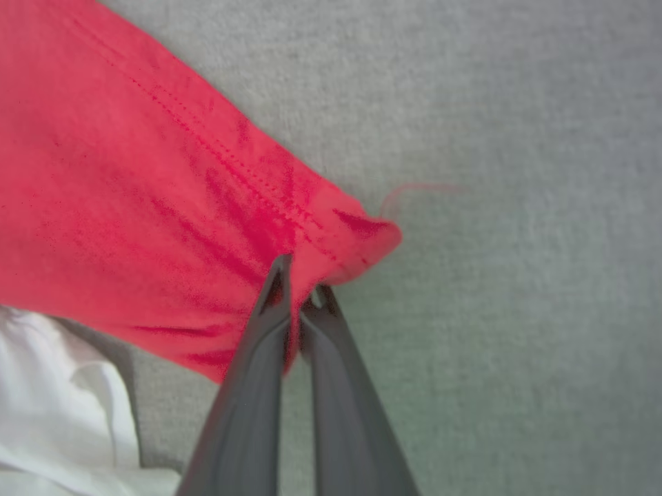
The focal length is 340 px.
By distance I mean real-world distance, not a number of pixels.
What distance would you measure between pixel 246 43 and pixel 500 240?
4.21 inches

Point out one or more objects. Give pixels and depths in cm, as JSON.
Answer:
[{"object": "garment", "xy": [58, 173], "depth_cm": 11.1}]

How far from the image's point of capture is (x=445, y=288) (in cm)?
11.1

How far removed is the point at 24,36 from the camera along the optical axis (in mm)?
112

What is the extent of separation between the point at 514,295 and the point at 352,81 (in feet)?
0.281

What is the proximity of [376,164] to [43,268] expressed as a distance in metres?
0.124

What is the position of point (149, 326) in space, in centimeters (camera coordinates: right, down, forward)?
(-6.2, 2.7, 10.9)

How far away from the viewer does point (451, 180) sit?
4.37 inches

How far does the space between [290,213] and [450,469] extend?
0.098m

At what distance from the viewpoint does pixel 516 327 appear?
4.35 inches

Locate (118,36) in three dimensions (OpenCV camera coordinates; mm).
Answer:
(-77, -77, 111)

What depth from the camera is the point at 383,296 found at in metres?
0.112

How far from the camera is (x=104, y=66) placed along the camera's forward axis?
11.1 cm

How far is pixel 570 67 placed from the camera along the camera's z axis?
0.365 ft

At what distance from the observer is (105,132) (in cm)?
11.1
